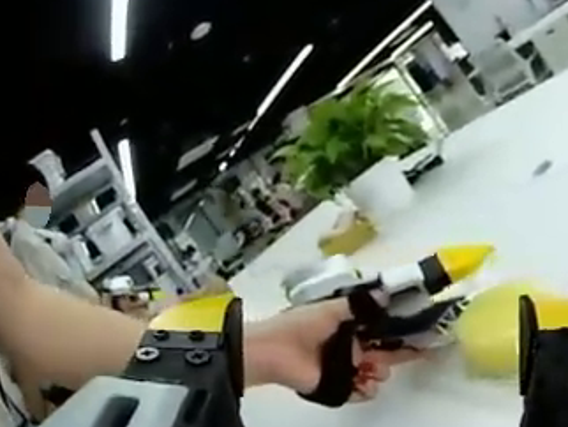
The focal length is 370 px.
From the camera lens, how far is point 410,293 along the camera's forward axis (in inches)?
11.35

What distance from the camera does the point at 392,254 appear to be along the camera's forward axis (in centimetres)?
65.0

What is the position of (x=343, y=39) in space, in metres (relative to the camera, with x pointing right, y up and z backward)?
(0.790, 2.502, -4.922)

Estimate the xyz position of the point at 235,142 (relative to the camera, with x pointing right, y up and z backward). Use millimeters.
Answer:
(-754, 1053, -5585)

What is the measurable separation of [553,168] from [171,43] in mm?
3563

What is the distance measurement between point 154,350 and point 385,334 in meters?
0.245

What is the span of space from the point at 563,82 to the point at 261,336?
3.058ft

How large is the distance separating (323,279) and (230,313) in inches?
9.44

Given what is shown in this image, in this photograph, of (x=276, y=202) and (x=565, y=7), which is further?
(x=276, y=202)

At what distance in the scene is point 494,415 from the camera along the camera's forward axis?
0.688ft

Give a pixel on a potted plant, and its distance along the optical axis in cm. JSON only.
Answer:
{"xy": [357, 143], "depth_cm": 82.3}

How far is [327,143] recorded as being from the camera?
0.836 m

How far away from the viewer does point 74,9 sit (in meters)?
2.079

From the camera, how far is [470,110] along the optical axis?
4.334 meters

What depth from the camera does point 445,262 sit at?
277mm

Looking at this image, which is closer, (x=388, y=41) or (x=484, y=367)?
(x=484, y=367)

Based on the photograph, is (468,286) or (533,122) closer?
(468,286)

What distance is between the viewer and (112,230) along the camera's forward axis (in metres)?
2.507
